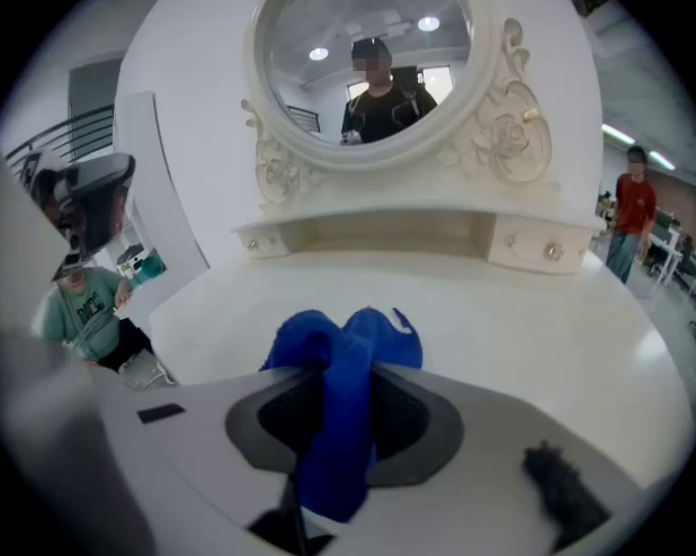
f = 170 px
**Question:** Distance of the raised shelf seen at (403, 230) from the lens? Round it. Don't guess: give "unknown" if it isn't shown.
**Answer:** 34 centimeters

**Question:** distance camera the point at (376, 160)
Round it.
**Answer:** 28 centimeters

